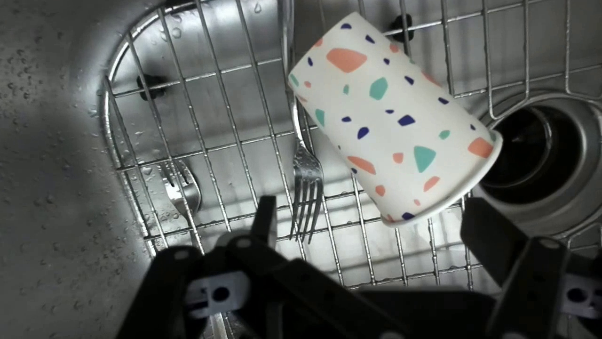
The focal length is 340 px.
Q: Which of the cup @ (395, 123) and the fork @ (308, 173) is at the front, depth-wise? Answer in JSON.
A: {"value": "cup"}
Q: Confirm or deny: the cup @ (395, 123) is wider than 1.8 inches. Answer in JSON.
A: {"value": true}
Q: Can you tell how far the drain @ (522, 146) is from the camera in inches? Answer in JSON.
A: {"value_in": 13.3}
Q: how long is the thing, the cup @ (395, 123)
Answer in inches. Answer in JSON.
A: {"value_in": 4.4}
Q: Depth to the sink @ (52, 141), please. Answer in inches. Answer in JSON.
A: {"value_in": 9.1}
